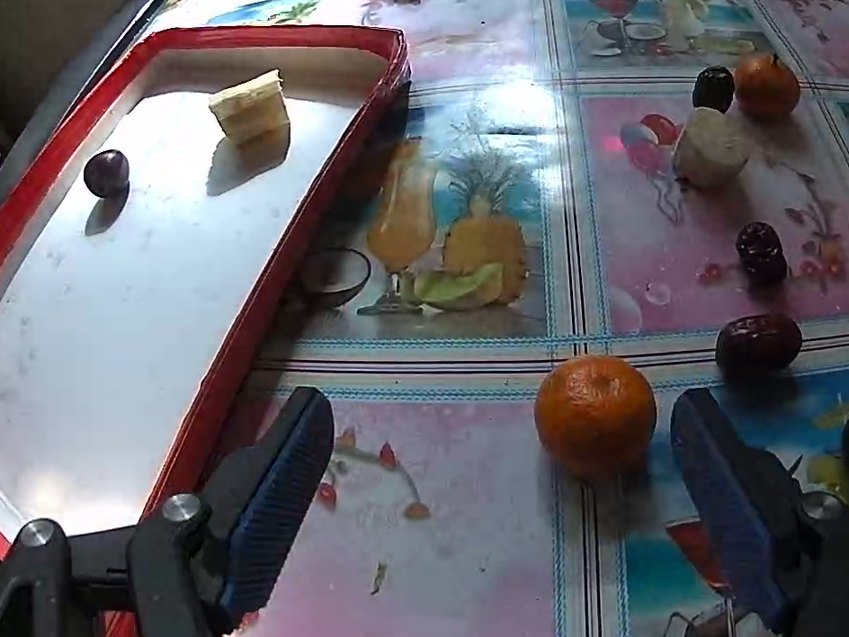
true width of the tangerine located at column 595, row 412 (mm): 35
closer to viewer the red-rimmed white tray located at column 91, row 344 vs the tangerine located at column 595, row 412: tangerine
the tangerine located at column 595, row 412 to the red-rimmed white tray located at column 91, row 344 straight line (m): 0.214
